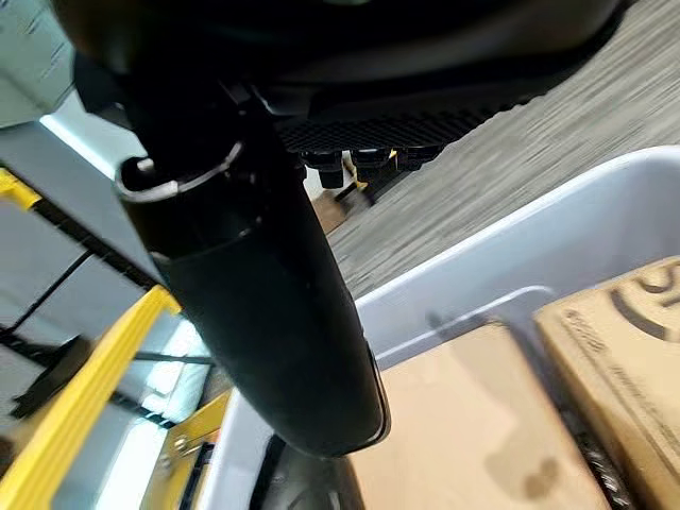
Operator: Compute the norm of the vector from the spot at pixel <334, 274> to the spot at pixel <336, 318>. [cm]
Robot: 0.9 cm
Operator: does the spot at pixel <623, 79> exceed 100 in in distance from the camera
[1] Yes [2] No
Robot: 2
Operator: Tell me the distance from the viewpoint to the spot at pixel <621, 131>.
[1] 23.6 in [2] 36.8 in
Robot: 2
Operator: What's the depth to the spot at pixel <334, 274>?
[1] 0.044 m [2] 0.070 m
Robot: 2
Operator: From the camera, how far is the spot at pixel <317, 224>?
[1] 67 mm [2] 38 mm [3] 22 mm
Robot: 1
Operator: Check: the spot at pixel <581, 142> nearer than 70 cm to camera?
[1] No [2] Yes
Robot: 1
